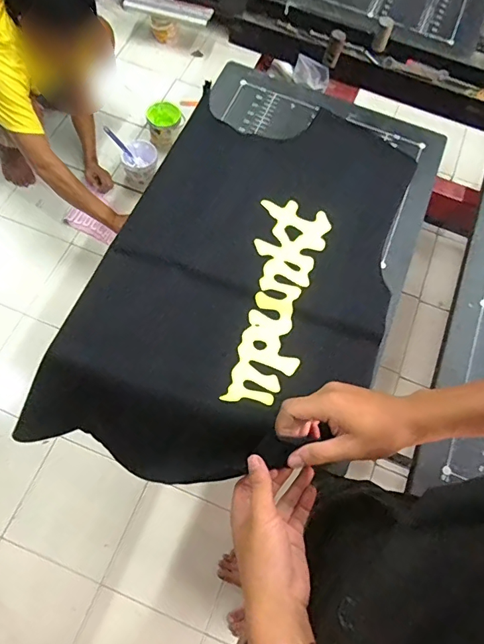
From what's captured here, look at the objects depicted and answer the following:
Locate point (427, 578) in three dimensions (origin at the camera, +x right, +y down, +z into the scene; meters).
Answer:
(0.146, 0.203, 0.356)

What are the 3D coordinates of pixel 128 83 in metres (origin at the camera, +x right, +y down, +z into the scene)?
(-0.510, -1.071, 2.067)

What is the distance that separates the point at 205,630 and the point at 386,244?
1.151 meters

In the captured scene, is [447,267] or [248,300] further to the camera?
[447,267]

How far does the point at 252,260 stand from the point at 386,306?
0.657ft

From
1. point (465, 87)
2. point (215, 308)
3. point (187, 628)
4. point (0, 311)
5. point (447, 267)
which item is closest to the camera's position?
point (215, 308)

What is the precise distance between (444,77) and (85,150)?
1.456m

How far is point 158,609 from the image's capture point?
1240 mm

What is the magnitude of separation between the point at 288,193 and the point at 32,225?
1340 millimetres

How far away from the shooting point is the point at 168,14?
218.6 centimetres

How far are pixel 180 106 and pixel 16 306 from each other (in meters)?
1.056

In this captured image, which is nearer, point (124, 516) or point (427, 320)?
point (124, 516)

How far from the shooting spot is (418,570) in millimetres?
364

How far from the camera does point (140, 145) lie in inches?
69.64

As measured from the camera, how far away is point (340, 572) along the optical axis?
1.407 feet

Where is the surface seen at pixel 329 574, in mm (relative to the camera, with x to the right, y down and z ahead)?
(86, 249, 442)

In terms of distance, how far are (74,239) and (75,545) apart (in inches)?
41.77

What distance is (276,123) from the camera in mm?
782

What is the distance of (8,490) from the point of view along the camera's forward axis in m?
1.300

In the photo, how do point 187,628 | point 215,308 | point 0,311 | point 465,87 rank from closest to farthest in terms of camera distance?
point 215,308
point 465,87
point 187,628
point 0,311

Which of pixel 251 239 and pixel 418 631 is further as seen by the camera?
pixel 251 239

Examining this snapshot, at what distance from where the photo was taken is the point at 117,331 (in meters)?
0.588

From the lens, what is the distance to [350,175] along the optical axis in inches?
29.47
